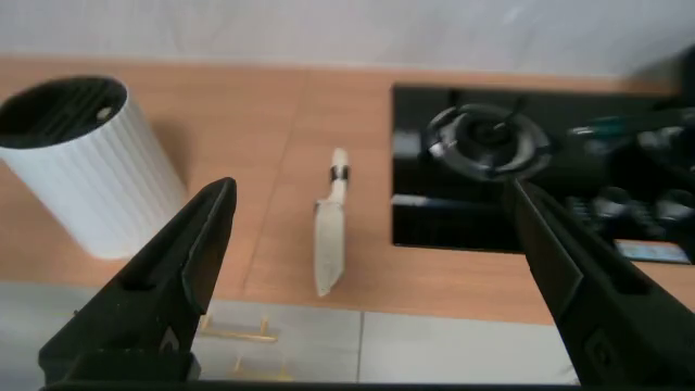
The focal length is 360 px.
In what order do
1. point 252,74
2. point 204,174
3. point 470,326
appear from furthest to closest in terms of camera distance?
point 252,74 → point 204,174 → point 470,326

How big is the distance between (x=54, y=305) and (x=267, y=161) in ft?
1.416

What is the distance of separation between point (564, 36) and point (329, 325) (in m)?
0.760

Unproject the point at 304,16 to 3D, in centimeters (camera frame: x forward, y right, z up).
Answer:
(77.0, -9.1, 38.6)

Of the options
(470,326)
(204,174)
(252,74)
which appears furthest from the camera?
(252,74)

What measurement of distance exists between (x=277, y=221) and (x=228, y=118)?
0.282 meters

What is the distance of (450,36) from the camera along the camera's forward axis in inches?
30.53

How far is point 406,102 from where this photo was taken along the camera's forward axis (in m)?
0.740

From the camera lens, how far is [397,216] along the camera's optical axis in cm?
55.3

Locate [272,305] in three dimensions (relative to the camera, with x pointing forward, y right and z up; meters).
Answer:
(0.465, -0.097, -0.146)

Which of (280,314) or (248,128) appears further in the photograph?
(248,128)

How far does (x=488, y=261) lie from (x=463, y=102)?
35.6cm

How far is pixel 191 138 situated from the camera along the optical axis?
668mm

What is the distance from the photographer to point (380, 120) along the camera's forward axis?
706 mm

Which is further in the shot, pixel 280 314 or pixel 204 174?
pixel 204 174

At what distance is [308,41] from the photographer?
32.08 inches

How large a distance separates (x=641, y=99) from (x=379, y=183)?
62.0 centimetres

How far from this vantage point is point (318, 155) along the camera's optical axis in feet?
2.097

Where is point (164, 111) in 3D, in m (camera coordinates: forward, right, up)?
(0.725, -0.373, 0.170)

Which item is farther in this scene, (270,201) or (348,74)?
(348,74)

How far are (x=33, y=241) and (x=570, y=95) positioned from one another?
101.6 cm

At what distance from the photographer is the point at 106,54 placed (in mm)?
881

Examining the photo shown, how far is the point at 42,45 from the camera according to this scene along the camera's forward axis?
2.885 feet
